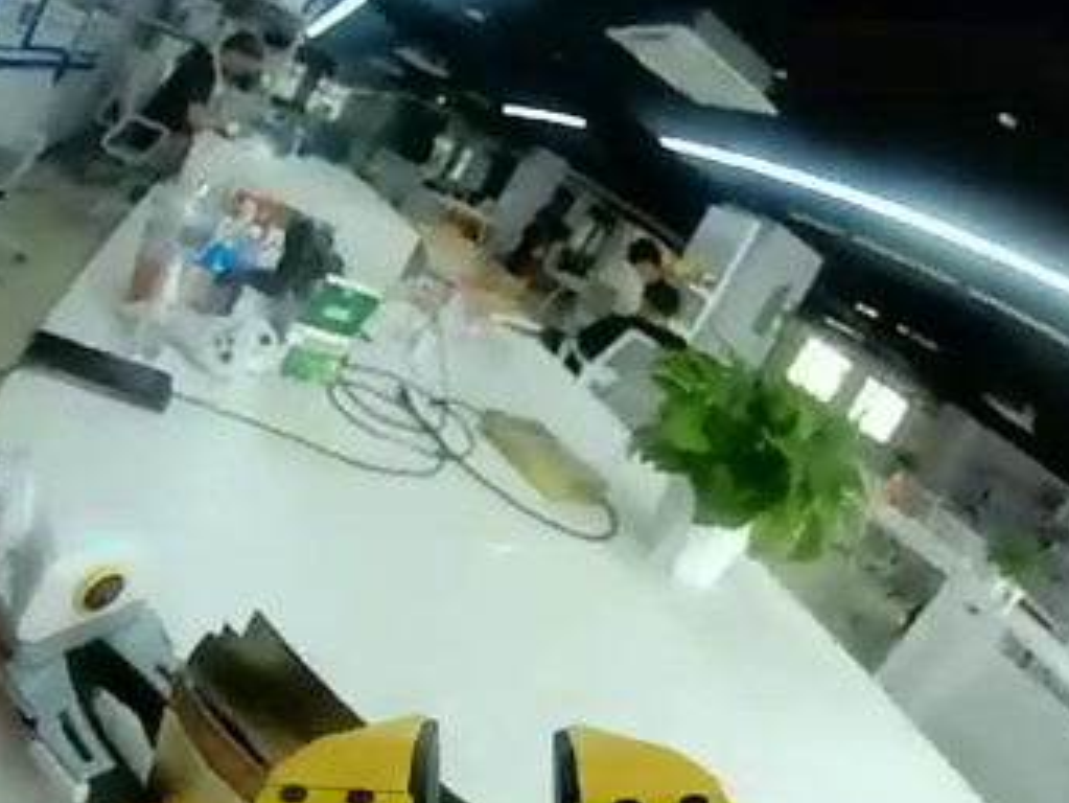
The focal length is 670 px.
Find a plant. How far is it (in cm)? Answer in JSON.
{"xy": [760, 453], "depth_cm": 78.3}
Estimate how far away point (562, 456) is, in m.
1.023
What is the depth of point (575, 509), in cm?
93.6
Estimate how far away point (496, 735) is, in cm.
44.6
